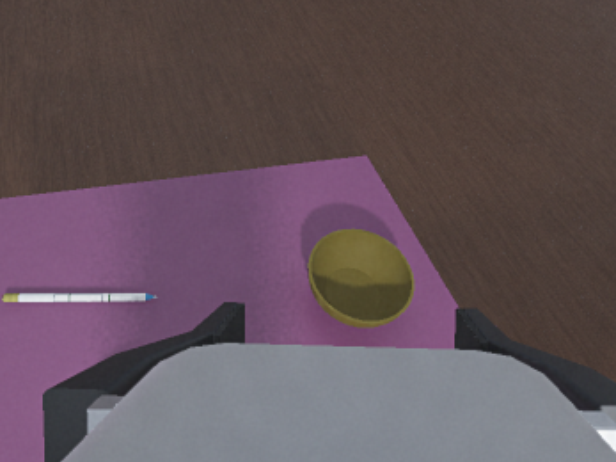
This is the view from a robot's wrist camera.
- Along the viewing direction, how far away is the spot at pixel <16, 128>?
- About 1.48 meters.
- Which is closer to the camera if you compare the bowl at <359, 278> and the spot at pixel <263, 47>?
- The closer one is the bowl at <359, 278>.
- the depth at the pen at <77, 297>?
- Looks like 0.43 meters.
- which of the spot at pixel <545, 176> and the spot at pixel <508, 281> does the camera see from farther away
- the spot at pixel <545, 176>
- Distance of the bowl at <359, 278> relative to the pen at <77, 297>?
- About 0.27 meters apart.
